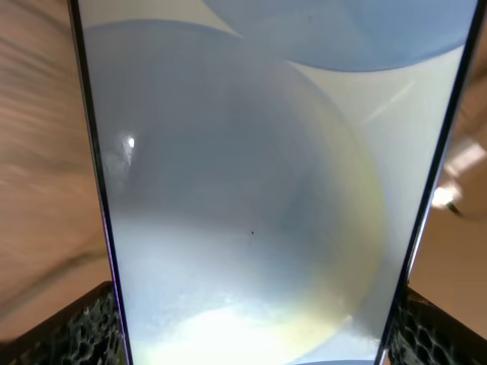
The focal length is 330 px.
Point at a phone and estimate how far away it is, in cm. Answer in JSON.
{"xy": [272, 104], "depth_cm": 6.8}
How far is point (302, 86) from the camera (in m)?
0.067
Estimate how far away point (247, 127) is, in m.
0.070
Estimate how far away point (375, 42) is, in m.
0.062
